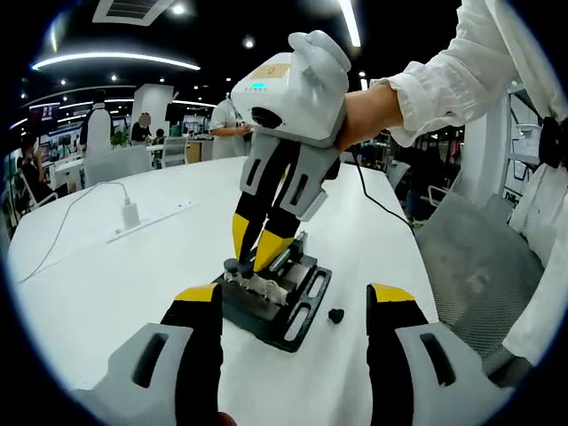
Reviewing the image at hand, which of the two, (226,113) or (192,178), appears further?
(226,113)

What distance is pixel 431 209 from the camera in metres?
2.124

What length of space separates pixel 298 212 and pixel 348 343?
0.519 feet

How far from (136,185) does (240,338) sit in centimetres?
76.0

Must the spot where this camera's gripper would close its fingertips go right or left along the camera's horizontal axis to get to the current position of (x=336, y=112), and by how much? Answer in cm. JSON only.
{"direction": "right", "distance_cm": 2.7}

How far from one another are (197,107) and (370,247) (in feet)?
22.742

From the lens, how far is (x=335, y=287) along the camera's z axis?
252 mm

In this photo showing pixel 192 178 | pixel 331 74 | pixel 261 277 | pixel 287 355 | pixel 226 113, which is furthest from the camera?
pixel 226 113

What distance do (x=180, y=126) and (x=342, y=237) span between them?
4.240m

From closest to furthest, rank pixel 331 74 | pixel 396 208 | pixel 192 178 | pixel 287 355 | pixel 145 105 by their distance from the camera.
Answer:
1. pixel 331 74
2. pixel 287 355
3. pixel 396 208
4. pixel 192 178
5. pixel 145 105

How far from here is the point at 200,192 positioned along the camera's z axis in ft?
1.901

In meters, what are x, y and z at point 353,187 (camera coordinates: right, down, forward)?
(0.306, -0.095, 0.887)

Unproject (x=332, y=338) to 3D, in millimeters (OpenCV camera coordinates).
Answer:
(46, 147, 169)

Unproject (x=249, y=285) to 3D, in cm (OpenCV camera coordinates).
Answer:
(-4.3, 8.2, 18.0)

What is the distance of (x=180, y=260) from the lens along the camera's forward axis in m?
0.257

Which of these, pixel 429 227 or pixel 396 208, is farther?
pixel 396 208

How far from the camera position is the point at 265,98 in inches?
3.66

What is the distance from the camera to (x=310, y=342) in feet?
0.537

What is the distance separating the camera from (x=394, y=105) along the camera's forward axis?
0.156 metres

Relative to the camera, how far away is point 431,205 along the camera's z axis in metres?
2.123

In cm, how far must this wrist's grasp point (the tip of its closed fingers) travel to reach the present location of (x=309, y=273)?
14.1

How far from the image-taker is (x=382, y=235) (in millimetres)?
424

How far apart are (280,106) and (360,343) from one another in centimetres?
23.6

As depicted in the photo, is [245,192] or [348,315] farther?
[348,315]

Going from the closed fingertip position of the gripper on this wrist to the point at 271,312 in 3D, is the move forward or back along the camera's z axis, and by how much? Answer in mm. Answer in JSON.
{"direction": "forward", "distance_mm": 38}

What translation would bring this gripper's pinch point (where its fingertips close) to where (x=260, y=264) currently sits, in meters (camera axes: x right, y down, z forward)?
(-0.032, -0.007, 0.049)

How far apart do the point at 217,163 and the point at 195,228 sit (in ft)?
2.852
